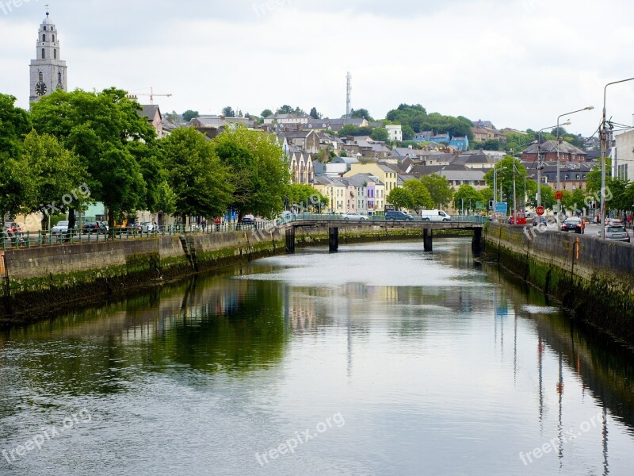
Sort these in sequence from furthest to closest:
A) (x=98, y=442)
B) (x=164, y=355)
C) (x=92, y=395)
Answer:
(x=164, y=355) > (x=92, y=395) > (x=98, y=442)

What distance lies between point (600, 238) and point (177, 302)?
2334cm

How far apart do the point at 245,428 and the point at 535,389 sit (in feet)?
33.9

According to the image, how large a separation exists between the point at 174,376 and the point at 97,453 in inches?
360

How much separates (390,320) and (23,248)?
1806 cm

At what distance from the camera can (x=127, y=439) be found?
88.6 ft

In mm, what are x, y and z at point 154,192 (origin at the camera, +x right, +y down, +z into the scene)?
(-11652, -3260, 73438)

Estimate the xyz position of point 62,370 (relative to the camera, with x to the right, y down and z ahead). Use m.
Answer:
(-8.89, 4.63, 35.81)

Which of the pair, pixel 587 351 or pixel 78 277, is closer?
pixel 587 351

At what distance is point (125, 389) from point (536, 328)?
21348 mm

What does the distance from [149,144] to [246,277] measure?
12.1 meters

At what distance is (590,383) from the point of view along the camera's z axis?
34.1m

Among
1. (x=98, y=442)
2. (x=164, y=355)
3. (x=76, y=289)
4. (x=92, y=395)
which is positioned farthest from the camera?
(x=76, y=289)

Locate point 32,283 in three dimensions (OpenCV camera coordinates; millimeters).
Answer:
(-13780, 2210, 49781)

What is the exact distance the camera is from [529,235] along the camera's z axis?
76062 mm

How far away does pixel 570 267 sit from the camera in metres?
55.6

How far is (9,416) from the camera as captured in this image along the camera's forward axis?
29.2 metres

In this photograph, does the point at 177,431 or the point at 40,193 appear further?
the point at 40,193

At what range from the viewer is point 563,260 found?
5856 cm

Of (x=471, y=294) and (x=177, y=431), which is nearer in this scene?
(x=177, y=431)

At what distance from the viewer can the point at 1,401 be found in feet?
101

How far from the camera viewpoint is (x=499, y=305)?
56219 mm

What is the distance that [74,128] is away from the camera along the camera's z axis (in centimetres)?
6550
